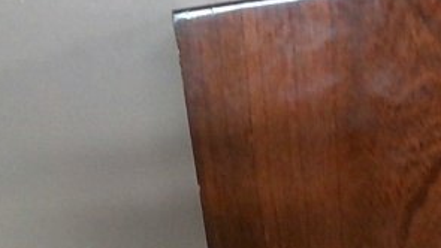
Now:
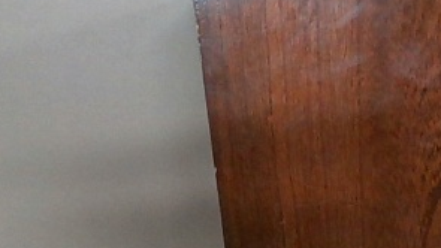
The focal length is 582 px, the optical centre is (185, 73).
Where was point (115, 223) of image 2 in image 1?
[109, 235]
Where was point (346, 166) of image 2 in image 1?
[324, 182]
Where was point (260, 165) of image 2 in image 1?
[242, 182]
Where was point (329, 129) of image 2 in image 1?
[307, 146]
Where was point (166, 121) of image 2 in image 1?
[156, 135]
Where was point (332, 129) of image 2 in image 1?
[310, 146]
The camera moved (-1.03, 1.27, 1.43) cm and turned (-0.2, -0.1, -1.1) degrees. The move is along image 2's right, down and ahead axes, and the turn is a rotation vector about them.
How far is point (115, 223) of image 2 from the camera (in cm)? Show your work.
Same point in image 1: (109, 235)
Lens distortion: small
With the camera's turn undone = (109, 235) rotated by (0.2, 0.1, 1.1) degrees = (107, 231)
Disparity in x = 107 - 115 = -8 px, too small to triangulate
Depth: about 57.1 cm
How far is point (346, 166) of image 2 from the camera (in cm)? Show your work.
Same point in image 1: (324, 182)
Lens distortion: small
With the camera's turn undone = (324, 182) rotated by (0.2, 0.1, 1.1) degrees = (323, 183)
Disparity in x = 323 - 346 = -23 px
Pixels from centre = 323 - 185 = 138 px
Depth = (focal length * move right - pixels from centre * move ahead) / disparity = (582 * (-1.03) - 138 * 1.43) / (-23) = (-599.46 - 197.34) / (-23) = -796.8 / (-23) = 34.6 cm
